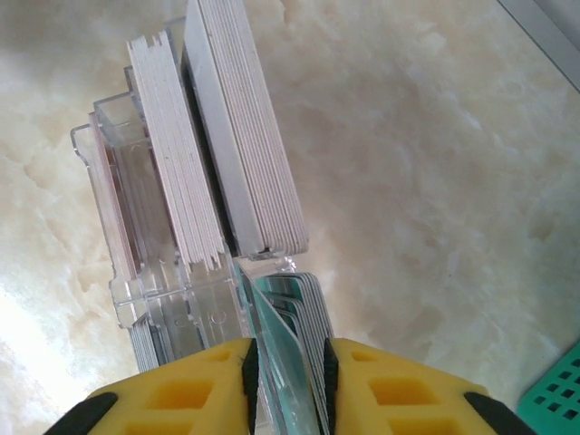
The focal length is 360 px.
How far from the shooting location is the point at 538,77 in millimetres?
238

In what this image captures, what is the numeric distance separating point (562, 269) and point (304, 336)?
8.57 inches

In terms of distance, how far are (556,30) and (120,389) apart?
1.040ft

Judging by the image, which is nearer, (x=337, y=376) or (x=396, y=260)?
(x=337, y=376)

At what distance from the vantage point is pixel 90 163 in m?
0.213

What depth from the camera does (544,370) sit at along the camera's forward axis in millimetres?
227

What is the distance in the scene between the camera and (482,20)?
23.8 cm

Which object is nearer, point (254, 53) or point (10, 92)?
point (254, 53)

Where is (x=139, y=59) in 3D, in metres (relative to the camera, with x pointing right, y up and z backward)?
(-0.054, 0.058, -0.127)

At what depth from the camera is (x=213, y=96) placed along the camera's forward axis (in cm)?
11.6

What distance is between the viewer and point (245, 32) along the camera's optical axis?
111mm

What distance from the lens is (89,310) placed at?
0.714 ft

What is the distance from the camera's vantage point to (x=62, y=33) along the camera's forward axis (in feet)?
0.744

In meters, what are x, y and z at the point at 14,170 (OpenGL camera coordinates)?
(-0.173, 0.032, -0.221)

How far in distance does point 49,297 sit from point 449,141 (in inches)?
10.72

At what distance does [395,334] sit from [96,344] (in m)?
0.186

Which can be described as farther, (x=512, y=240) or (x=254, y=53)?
(x=512, y=240)

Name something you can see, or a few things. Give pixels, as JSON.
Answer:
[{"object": "teal card", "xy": [276, 344]}]
